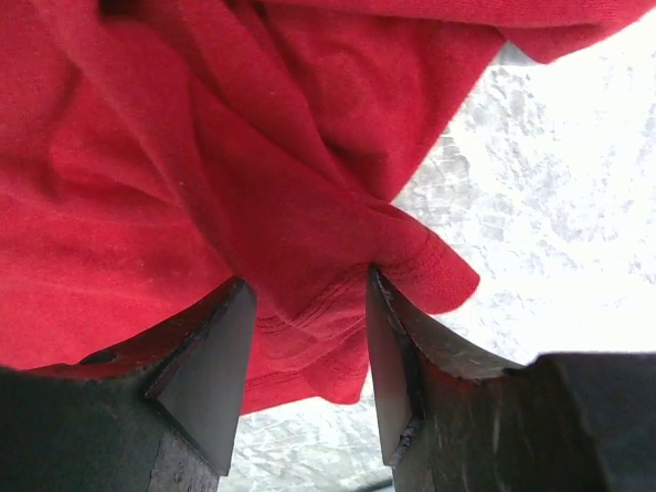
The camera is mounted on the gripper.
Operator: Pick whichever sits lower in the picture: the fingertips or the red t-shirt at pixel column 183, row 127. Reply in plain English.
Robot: In the picture, the fingertips appear lower than the red t-shirt at pixel column 183, row 127.
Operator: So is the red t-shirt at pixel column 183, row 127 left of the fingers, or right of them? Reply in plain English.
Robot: Measured against the claw, the red t-shirt at pixel column 183, row 127 lies left.
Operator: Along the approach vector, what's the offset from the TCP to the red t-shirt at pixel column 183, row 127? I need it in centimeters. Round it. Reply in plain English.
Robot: Measured along the approach axis, the fingertips are short of the red t-shirt at pixel column 183, row 127 by 2 cm.
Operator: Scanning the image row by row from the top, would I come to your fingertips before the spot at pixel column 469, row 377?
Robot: Yes.
